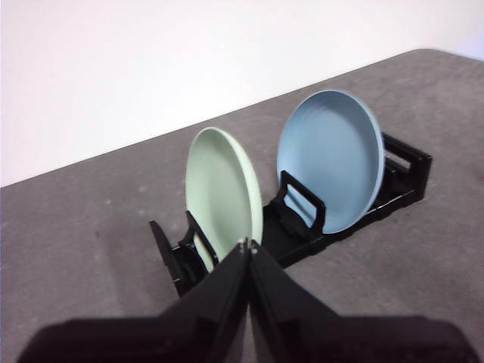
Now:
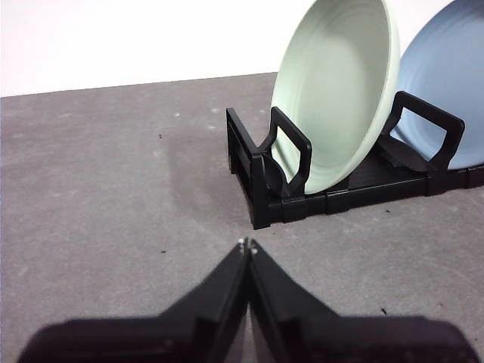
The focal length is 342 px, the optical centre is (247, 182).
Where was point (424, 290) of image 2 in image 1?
hidden
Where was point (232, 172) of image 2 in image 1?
[165, 267]
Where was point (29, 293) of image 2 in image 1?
out of view
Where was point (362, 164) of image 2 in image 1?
[265, 234]
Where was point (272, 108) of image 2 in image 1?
[187, 211]
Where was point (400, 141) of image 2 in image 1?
[291, 209]
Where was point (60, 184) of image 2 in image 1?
[22, 313]
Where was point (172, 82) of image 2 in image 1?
[96, 158]
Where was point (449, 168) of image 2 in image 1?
[324, 233]
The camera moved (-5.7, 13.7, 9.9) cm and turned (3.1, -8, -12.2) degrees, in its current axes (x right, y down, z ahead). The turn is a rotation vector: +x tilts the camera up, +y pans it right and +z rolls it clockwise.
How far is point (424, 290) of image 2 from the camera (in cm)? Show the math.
Match in image 1: hidden, so can't triangulate
Depth by eye ~ 25.9 cm
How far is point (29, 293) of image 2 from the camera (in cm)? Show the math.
Match in image 1: out of view, so can't triangulate
Depth by eye ~ 26.5 cm
